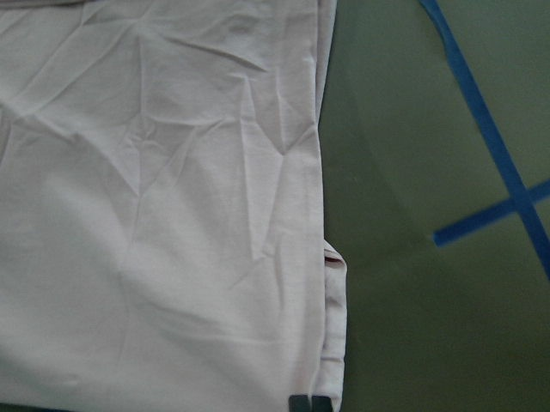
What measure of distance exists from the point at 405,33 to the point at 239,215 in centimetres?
15.3

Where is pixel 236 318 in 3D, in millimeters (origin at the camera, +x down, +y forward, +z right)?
(65, 227, -23)

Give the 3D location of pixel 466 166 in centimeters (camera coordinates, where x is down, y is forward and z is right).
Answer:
(-2.4, 24.8, 11.8)

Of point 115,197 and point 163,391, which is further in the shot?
point 115,197

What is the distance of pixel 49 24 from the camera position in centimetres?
25.0

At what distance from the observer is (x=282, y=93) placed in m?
0.250

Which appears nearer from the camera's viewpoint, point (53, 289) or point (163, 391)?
point (163, 391)

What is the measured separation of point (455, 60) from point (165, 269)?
0.724ft

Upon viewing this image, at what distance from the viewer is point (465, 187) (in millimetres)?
248

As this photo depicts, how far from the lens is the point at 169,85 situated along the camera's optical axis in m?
0.254

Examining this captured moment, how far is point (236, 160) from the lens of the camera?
0.250 meters

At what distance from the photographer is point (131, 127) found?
25.5 cm

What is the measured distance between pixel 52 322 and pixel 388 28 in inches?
10.99

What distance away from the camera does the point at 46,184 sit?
0.255 m

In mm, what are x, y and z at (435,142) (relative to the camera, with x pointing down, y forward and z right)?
(-39, 249, 100)

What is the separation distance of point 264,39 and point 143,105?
87mm

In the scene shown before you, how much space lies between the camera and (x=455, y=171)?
0.814 ft

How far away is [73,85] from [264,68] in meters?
0.122

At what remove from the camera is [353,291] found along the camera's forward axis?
251 mm

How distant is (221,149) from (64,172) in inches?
4.02
